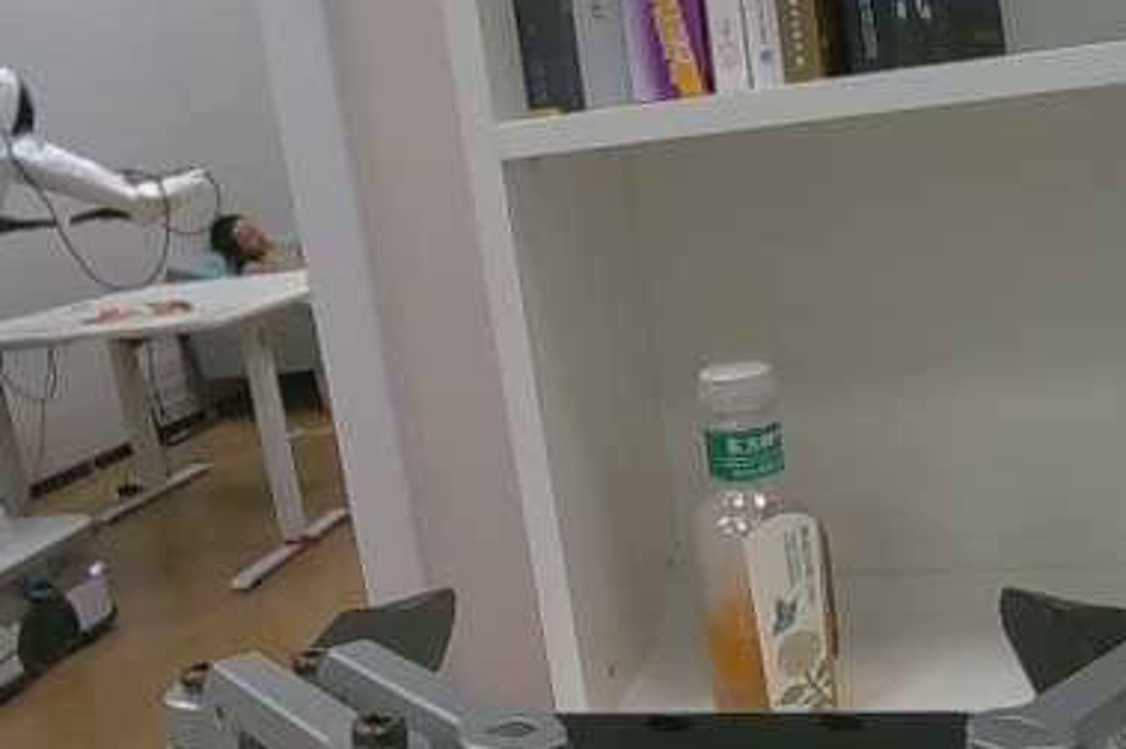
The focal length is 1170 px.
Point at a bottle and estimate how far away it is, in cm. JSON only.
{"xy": [762, 557], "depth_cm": 60.4}
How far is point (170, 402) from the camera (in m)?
5.10
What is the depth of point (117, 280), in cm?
444.7
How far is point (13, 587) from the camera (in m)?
2.67
